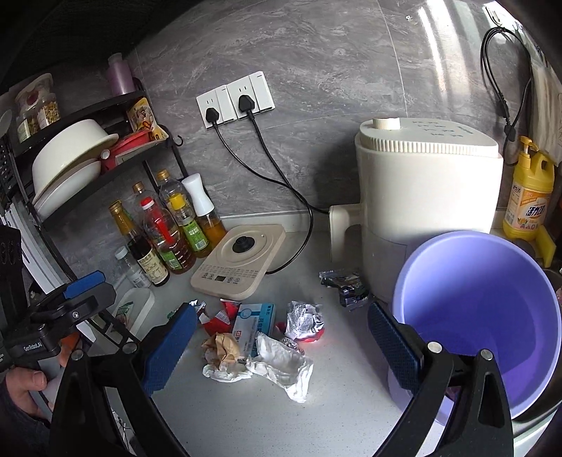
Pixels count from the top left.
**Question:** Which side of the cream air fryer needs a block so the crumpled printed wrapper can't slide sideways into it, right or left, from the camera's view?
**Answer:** Left.

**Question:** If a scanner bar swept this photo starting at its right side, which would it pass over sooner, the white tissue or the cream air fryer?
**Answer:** The cream air fryer.

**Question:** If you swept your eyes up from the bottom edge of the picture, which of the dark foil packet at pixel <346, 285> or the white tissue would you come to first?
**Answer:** The white tissue.

